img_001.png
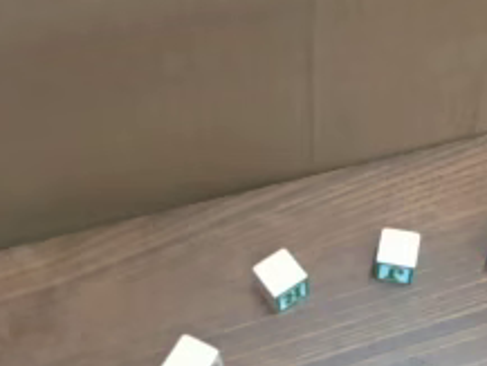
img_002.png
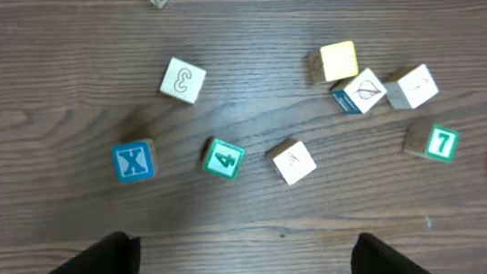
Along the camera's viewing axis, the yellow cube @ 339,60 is 261 millimeters out.
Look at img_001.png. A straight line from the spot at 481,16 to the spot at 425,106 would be 96 millimeters long.
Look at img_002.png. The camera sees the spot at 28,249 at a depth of 262 millimeters.
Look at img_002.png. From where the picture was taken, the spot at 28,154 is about 257 millimeters away.
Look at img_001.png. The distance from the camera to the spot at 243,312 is 566 millimeters.
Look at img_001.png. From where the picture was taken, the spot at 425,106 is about 598 millimeters away.
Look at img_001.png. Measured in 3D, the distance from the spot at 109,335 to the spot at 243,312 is 101 millimeters.
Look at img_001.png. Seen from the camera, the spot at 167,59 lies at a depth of 514 millimeters.
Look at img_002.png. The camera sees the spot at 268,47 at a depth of 282 millimeters.
